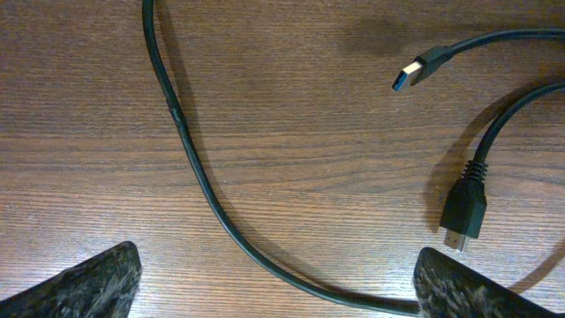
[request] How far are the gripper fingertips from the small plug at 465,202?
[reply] 4.9 in
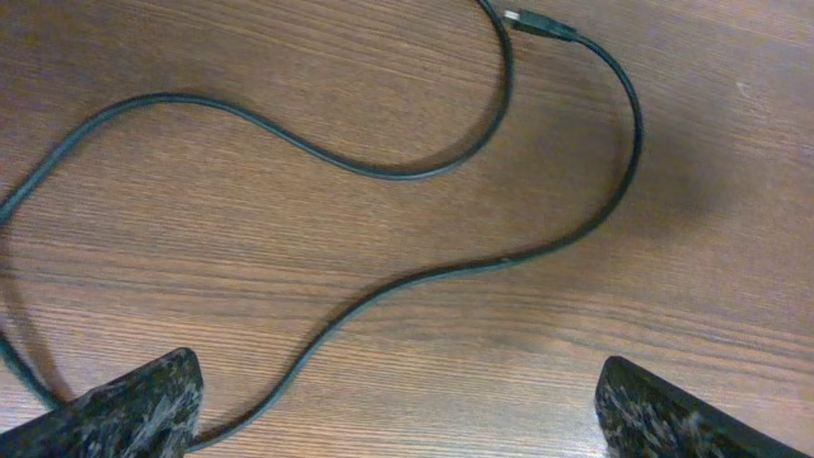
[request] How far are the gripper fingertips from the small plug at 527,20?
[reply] 11.2 in
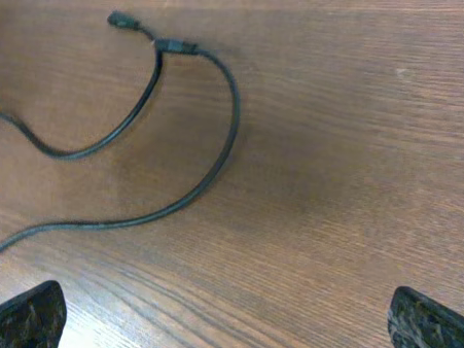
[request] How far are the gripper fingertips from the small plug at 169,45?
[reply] 10.7 in
